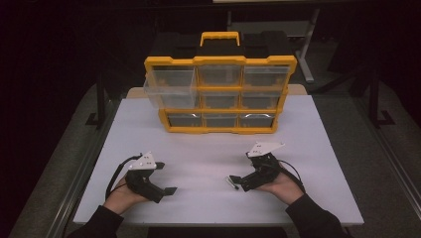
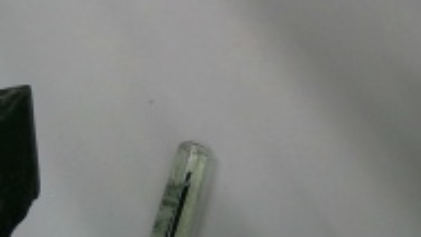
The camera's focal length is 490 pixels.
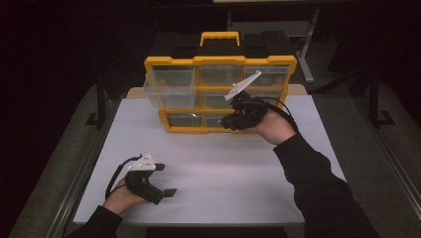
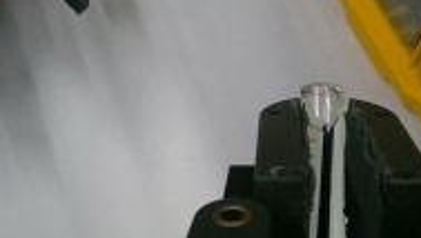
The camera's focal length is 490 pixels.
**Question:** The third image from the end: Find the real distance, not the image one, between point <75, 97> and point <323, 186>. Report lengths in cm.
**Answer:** 9.6 cm

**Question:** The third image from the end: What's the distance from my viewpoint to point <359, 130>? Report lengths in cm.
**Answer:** 16.5 cm

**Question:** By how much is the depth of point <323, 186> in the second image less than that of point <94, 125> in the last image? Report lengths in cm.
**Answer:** 16.5 cm

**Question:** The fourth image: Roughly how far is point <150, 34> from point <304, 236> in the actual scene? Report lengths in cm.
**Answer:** 28.6 cm

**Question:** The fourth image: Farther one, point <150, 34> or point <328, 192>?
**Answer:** Point <150, 34>

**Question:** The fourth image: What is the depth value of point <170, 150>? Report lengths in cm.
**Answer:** 31.1 cm

